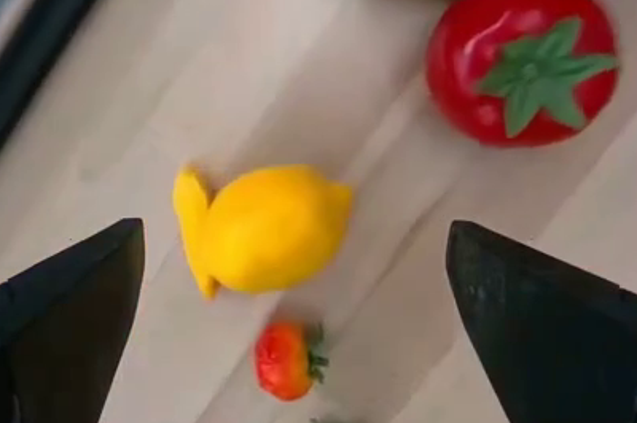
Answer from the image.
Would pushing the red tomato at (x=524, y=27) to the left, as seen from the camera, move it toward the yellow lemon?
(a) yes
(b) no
a
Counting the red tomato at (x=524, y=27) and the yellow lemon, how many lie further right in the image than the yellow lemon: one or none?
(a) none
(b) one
b
